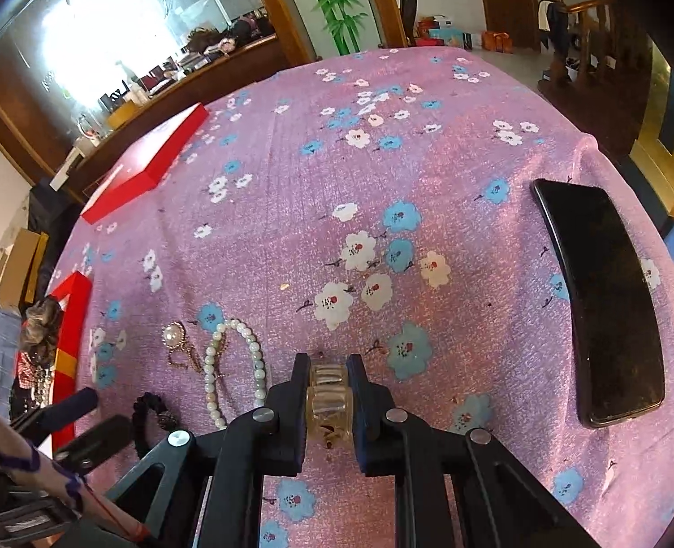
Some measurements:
(1) For this image, determine the depth of the spot at (370, 265).
a: 13.1 in
b: 6.3 in
Solution: b: 6.3 in
(2) Could you estimate how far the spot at (360, 246) is from the camera?
a: 4.2 in
b: 2.6 in
c: 6.7 in
d: 10.6 in
Solution: c: 6.7 in
(3) how far away is the spot at (362, 492) from the camera in this shot
a: 7.0 in
b: 2.0 in
c: 3.8 in
Solution: c: 3.8 in
(4) Can you tell if the spot at (120, 164) is more than 30 in away from the camera?
a: No
b: Yes
Solution: a: No
(5) which one is more distant the spot at (386, 118) or the spot at (446, 281)
a: the spot at (446, 281)
b: the spot at (386, 118)
Solution: b: the spot at (386, 118)
(6) depth from camera for the spot at (386, 114)
a: 6.8 in
b: 10.1 in
Solution: b: 10.1 in
(7) Measure the straight-line distance from the spot at (362, 492) to the spot at (386, 114).
a: 7.0 in
b: 12.4 in
c: 22.0 in
Solution: b: 12.4 in
(8) Roughly how far is the spot at (360, 246) from the spot at (386, 118) in the actual scene?
a: 6.7 in
b: 4.1 in
c: 10.8 in
d: 2.6 in
Solution: a: 6.7 in
